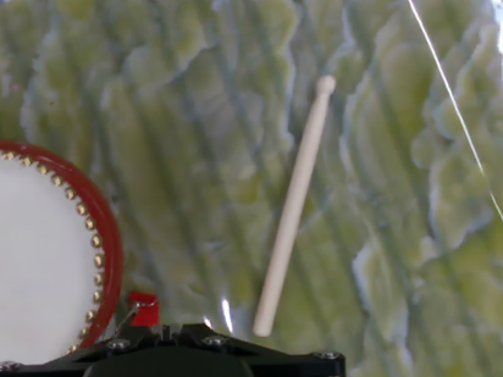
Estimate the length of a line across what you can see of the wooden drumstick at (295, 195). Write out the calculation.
True span ≈ 22.7 cm
Endpoints: (259, 336), (327, 76)
Span in the image = √((327 - 259)² + (336 - 76)²) = 269 px
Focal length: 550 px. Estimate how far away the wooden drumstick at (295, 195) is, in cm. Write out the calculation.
Depth = focal length × true span / span in the image = 550 × 22.7 / 269 = 46.4 cm
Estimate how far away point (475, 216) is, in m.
0.479
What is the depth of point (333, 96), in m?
0.476
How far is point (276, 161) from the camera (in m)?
0.476
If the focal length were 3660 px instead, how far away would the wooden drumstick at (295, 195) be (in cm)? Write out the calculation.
Depth = focal length × true span / span in the image = 3660 × 22.7 / 269 = 308.9 cm
